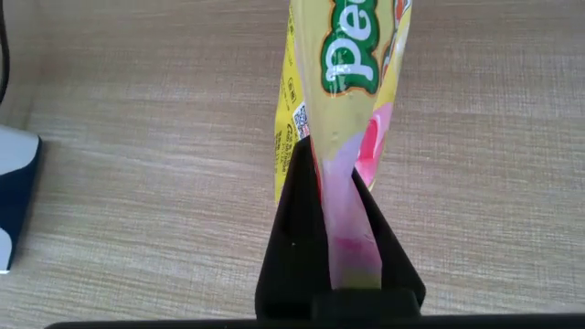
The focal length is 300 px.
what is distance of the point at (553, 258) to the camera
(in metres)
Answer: ~0.187 m
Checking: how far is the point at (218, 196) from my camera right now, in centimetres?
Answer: ~22.3 cm
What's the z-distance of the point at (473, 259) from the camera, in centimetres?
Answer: ~19.3 cm
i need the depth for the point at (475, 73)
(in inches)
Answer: ~8.8 in
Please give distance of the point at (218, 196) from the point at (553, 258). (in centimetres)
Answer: ~22.6 cm
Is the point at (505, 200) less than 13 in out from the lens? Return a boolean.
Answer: true
